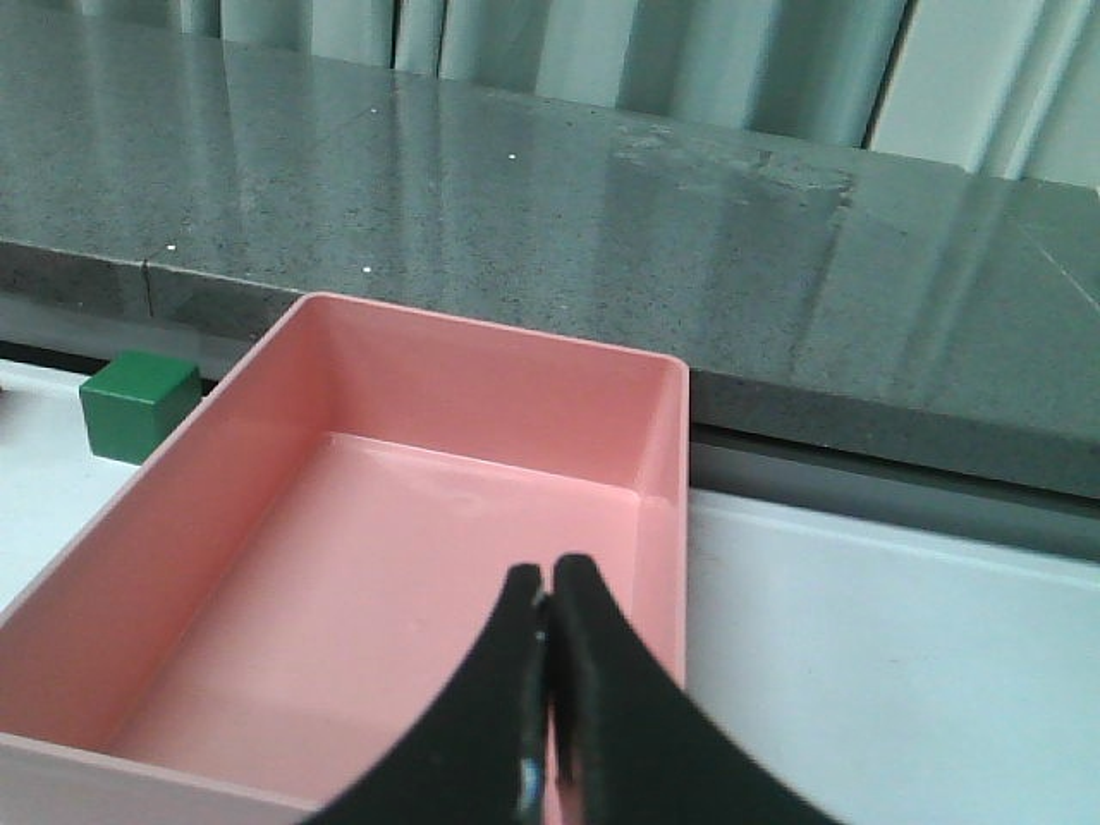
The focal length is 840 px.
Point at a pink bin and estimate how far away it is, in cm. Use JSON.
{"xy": [265, 609], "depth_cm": 43.2}
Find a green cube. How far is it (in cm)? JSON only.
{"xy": [143, 394], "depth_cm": 50.3}
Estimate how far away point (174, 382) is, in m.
0.52
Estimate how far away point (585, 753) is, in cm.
7.2
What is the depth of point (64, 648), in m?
0.33
